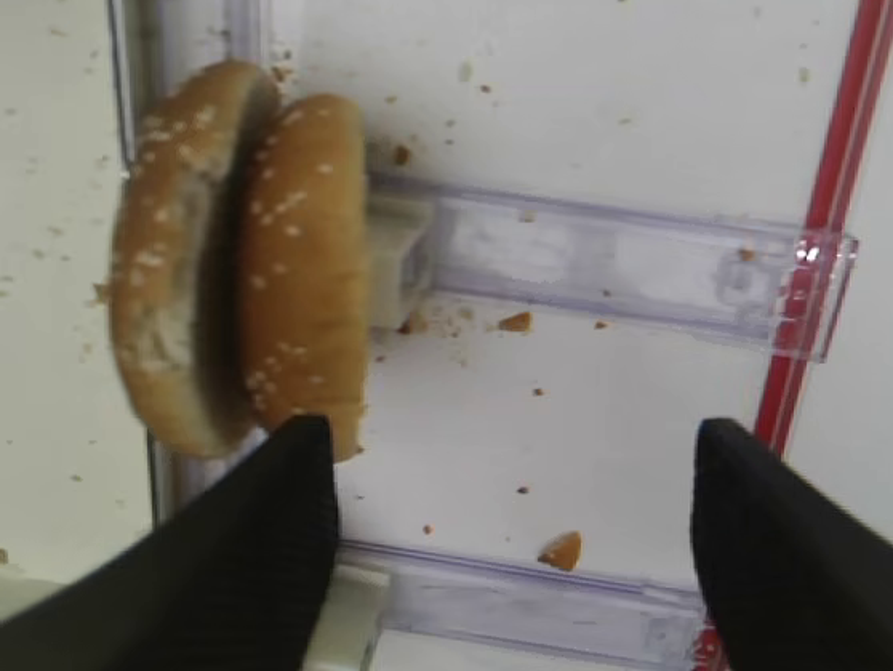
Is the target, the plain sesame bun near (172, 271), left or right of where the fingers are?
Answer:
left
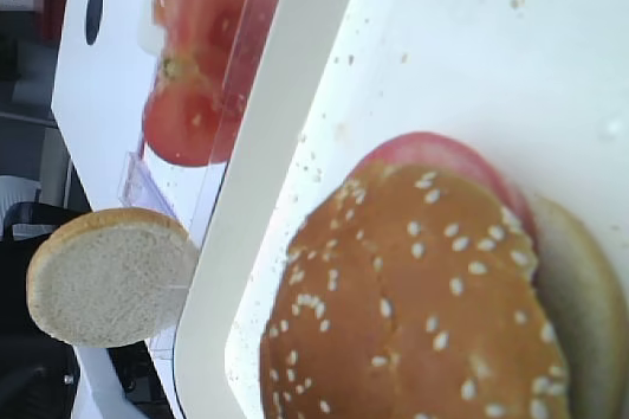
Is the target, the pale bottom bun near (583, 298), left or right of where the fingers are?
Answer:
right
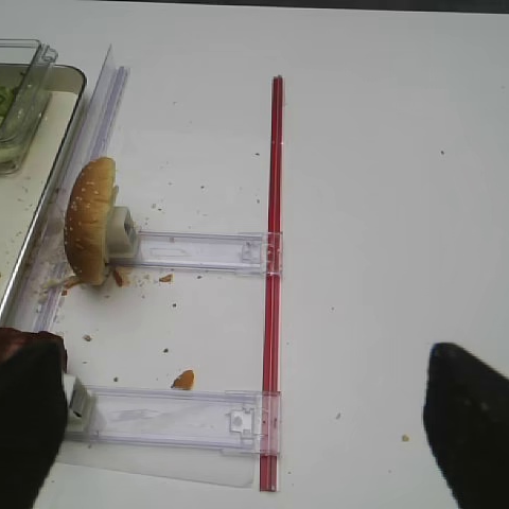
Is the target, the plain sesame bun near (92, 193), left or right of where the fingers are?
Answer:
left
